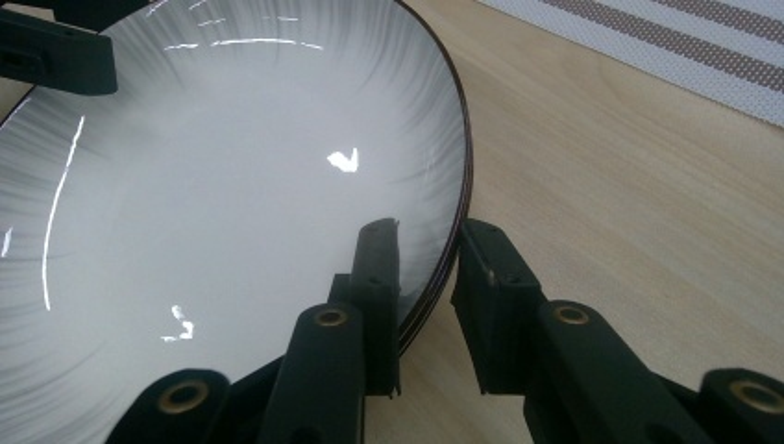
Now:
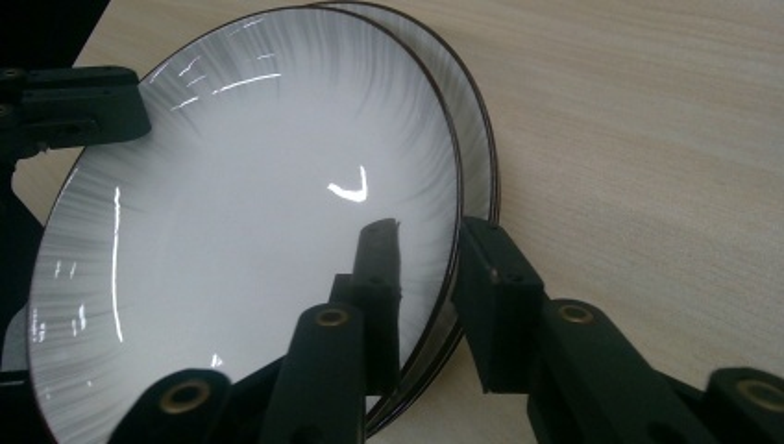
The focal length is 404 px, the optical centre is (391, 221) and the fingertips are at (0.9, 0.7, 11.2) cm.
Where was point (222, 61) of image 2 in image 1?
[221, 13]
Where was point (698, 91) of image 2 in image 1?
[665, 203]
